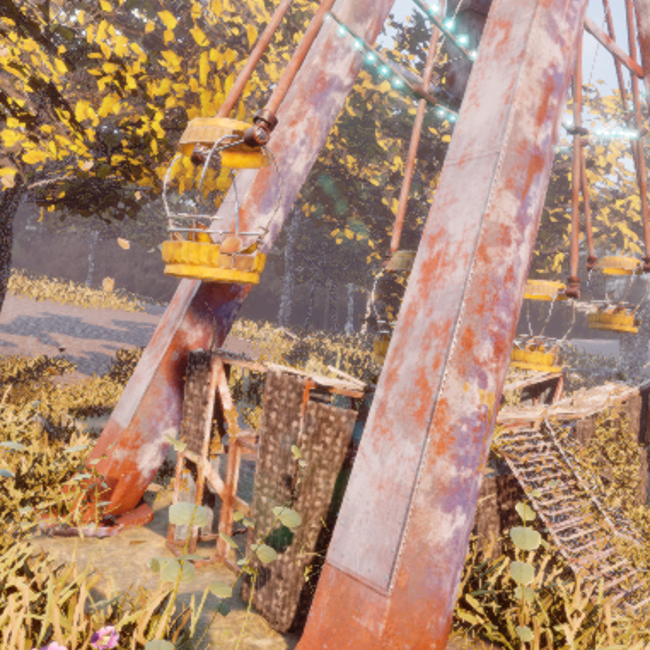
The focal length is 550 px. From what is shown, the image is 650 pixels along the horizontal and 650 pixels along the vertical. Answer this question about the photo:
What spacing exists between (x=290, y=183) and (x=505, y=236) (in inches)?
299

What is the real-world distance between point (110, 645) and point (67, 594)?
7.43ft

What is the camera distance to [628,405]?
16.0 m

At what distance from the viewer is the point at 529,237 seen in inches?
304

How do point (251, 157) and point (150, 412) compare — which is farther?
point (150, 412)

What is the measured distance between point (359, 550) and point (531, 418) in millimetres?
7522

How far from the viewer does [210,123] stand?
8753 millimetres

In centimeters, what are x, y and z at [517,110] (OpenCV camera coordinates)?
(287, -320, 783)

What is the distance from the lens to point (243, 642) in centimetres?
798

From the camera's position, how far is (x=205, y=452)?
10.8m

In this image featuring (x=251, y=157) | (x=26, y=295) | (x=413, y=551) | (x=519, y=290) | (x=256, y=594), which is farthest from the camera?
(x=26, y=295)

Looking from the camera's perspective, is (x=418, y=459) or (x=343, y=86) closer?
(x=418, y=459)

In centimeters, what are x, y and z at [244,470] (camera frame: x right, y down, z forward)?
(-237, 427, 1667)

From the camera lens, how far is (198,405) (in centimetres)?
1098

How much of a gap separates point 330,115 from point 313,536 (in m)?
10.4

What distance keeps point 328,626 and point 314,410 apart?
2918 mm

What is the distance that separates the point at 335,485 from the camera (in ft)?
29.1

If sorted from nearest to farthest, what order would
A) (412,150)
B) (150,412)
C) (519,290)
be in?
(519,290)
(150,412)
(412,150)

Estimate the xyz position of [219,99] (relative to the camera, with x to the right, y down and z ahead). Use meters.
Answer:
(-3.40, -7.31, 17.32)

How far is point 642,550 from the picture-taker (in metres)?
13.7

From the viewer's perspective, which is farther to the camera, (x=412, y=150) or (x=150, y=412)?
(x=412, y=150)

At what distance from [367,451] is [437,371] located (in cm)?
139

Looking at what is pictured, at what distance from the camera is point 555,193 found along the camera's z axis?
1579 inches
